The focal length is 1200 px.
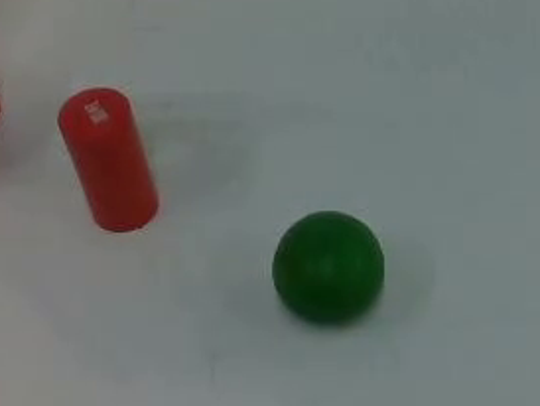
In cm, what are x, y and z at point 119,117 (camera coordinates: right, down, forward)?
(-5.9, -3.4, 47.8)

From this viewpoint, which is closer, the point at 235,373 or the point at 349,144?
the point at 235,373

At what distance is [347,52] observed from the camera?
57.8 cm

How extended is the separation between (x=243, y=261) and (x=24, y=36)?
0.188 meters

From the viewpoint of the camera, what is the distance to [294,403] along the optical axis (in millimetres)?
452

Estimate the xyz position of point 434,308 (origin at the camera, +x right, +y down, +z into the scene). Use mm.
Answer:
(65, 42, 473)

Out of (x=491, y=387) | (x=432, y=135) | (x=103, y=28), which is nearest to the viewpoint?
(x=491, y=387)

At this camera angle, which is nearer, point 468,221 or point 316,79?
point 468,221

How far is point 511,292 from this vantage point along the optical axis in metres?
0.474

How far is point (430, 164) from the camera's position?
525 millimetres

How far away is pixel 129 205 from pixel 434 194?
5.09 inches

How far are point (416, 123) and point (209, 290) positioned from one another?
12.6cm

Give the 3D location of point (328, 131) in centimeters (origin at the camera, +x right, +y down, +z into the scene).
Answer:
(2.6, -3.3, 54.5)

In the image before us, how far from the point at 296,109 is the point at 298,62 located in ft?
0.106

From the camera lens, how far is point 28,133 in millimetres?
564

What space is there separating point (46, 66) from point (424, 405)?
0.866 ft

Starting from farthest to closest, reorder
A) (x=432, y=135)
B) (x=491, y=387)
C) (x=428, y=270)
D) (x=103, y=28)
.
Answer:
(x=103, y=28) > (x=432, y=135) > (x=428, y=270) > (x=491, y=387)

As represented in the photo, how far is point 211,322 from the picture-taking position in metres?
0.481

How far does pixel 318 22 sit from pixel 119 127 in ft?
0.510

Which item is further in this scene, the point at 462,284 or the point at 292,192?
the point at 292,192

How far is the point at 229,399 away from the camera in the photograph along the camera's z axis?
17.95 inches

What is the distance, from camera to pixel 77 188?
0.537 m

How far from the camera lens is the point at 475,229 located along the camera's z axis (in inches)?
19.59
